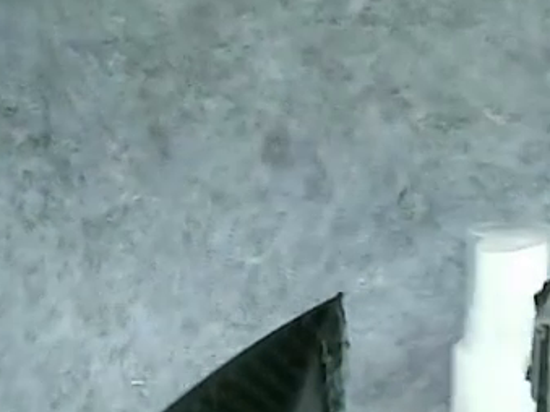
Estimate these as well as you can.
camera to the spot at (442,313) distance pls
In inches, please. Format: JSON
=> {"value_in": 5.9}
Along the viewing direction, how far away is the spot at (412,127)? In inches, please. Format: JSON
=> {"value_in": 5.6}
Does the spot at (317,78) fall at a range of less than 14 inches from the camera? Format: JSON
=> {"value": true}
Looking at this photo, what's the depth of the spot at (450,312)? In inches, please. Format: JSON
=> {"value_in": 5.9}
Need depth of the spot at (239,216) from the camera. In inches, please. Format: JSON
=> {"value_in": 6.1}
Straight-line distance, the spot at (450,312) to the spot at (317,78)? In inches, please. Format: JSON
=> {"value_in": 2.2}
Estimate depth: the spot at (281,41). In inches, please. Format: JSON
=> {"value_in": 5.7}
